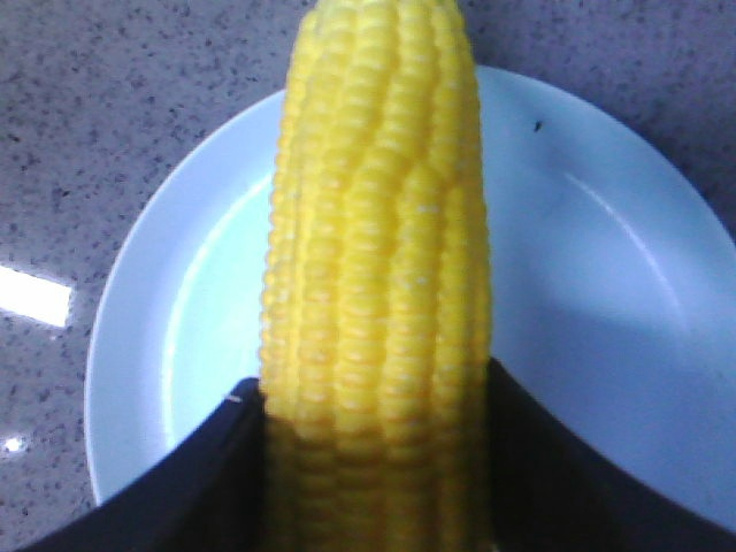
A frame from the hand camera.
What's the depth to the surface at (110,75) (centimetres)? 20.8 centimetres
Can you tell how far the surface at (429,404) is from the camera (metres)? 0.094 metres
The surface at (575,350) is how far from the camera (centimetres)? 15.6 centimetres
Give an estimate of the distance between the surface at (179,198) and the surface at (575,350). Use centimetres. 12.4 centimetres
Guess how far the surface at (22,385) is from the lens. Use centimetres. 20.6 centimetres
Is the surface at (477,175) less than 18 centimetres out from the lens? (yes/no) yes
